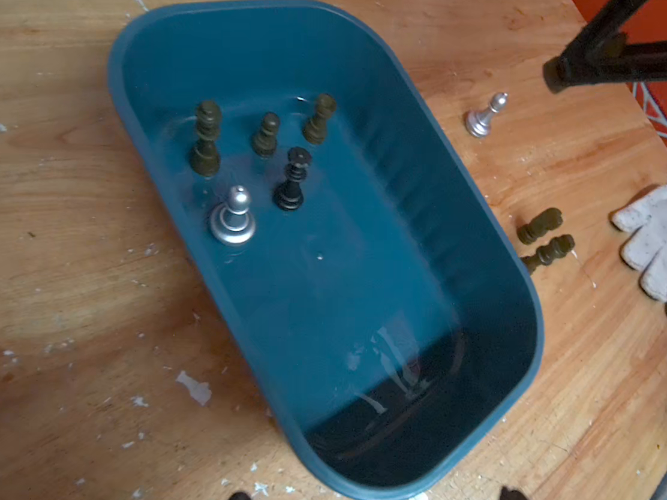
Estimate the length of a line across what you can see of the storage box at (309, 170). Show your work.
Actual span ≈ 24.6 cm
Endpoints: (221, 1), (461, 459)
Span in the image = √((461 − 221)² + (459 − 1)²) = 517 px
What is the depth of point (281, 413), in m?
0.155
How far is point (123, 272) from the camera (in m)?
0.210
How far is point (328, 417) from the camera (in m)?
0.226
